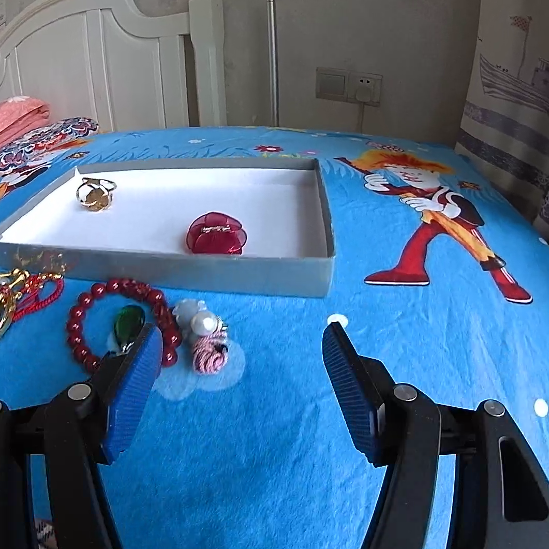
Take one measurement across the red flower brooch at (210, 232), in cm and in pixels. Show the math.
True size ≈ 4.3 cm
Opposite edges: (187, 232), (246, 233)
Size in the image = √((246 − 187)² + (233 − 232)²) = 59 px
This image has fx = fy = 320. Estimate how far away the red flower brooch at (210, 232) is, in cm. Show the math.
Depth = focal length × true size ÷ size in the image = 320 × 4.3 ÷ 59 = 23.3 cm
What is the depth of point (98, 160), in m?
0.470
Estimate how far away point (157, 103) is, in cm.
92.9
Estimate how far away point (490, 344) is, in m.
0.154
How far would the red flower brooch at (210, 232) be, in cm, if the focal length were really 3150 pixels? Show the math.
Depth = focal length × true size ÷ size in the image = 3150 × 4.3 ÷ 59 = 229.6 cm
